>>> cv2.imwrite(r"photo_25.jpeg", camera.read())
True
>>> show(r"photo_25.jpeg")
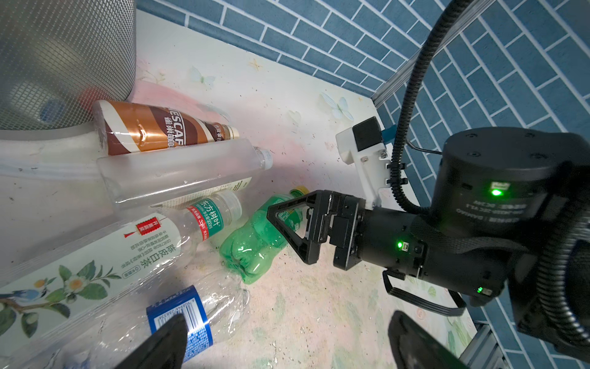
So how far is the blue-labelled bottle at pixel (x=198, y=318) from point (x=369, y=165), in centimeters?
Somewhere around 22.3 centimetres.
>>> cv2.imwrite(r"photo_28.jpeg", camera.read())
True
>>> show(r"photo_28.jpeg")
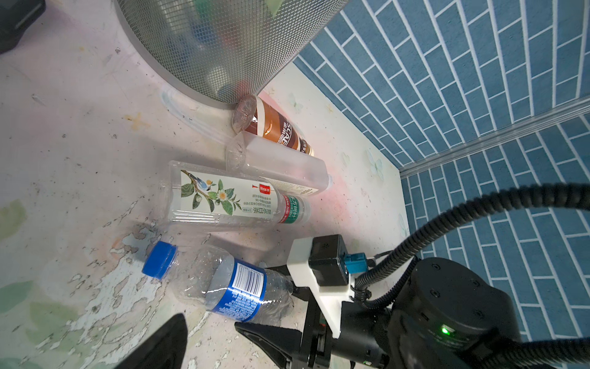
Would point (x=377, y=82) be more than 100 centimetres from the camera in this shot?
No
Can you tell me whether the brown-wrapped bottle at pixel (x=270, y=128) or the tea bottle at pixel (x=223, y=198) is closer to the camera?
The tea bottle is nearer.
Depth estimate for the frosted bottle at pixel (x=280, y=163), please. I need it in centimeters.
I'd estimate 30.3 centimetres.
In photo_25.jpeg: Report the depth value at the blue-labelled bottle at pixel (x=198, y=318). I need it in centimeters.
Estimated at 18.7 centimetres.
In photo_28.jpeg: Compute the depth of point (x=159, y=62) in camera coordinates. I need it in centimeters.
25.7 centimetres.
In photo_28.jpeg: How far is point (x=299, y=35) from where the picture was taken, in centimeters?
Point (x=299, y=35) sits about 24.0 centimetres away.
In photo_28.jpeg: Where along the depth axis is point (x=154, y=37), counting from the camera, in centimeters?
It's roughly 23.6 centimetres from the lens.
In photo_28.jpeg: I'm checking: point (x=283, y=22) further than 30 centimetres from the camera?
No
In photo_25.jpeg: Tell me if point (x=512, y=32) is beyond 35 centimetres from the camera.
Yes
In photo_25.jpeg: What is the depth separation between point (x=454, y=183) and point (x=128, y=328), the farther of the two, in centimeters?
That's about 6.9 centimetres.
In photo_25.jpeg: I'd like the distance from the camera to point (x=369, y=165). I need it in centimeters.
23.0 centimetres, roughly.
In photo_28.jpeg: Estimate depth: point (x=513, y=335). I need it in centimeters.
Roughly 13.8 centimetres.
